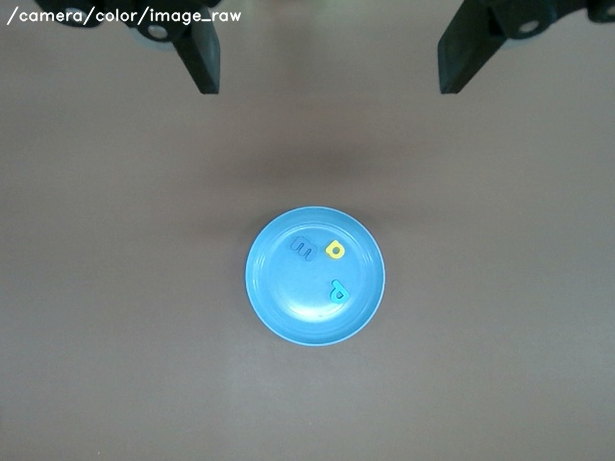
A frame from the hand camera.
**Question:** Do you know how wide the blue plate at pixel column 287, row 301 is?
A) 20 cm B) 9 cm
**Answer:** A

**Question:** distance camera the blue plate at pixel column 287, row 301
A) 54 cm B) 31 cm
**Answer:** A

